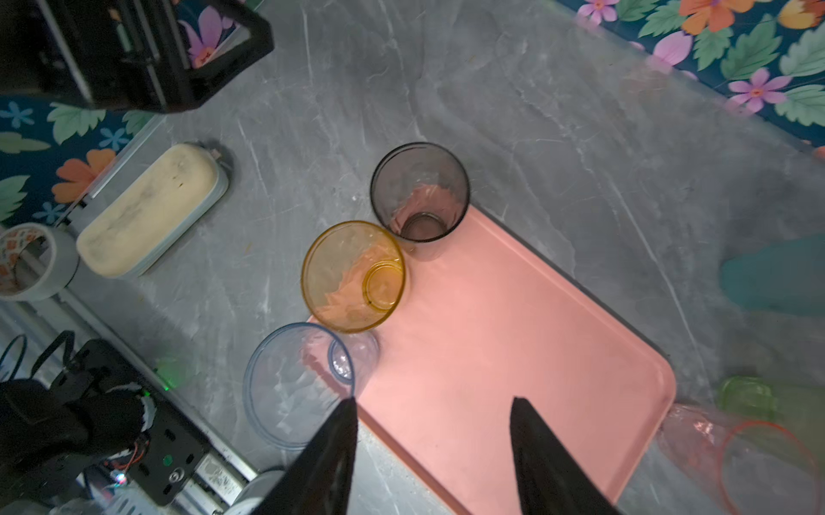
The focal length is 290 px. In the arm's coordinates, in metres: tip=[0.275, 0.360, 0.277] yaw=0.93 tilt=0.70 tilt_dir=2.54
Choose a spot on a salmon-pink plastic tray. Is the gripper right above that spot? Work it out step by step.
Salmon-pink plastic tray: at (494, 331)
Spot straight below the gripper: (433, 351)
Gap right in the picture ~ 0.074 m
Gap up in the picture ~ 0.023 m
Picture right, in the arm's axes = (cos(yaw), sin(yaw)) = (cos(0.93), sin(0.93)) = (0.598, 0.802)
Picture up, in the arm's axes = (-sin(yaw), cos(yaw)) = (-0.802, 0.598)
Move = gap right * picture right + gap up * picture up = 0.074 * (0.598, 0.802) + 0.023 * (-0.802, 0.598) = (0.026, 0.073) m
Goal = tip + move = (0.275, 0.360) + (0.026, 0.073) = (0.301, 0.433) m
Length of the move = sqrt(0.026**2 + 0.073**2) = 0.077 m
Lined up (within 0.02 m)? 0.077 >= 0.02, so no
